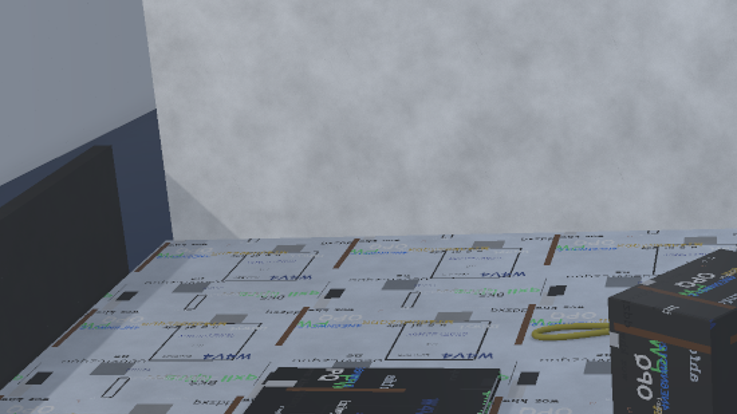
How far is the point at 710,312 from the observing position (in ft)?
2.698

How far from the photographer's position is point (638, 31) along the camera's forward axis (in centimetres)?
155.9

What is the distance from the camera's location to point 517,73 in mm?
1596

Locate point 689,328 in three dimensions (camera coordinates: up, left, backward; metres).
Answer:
(-0.062, -0.164, -0.822)

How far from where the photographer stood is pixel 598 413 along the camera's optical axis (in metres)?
1.150

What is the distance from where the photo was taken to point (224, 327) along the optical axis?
1.398 meters

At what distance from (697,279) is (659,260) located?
0.600m

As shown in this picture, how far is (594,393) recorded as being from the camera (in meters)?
1.186

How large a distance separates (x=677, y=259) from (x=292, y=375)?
41.3 centimetres

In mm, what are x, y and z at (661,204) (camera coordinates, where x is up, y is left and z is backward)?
(3, -291, -1603)

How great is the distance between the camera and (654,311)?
2.746 feet

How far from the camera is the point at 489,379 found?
1.203 metres
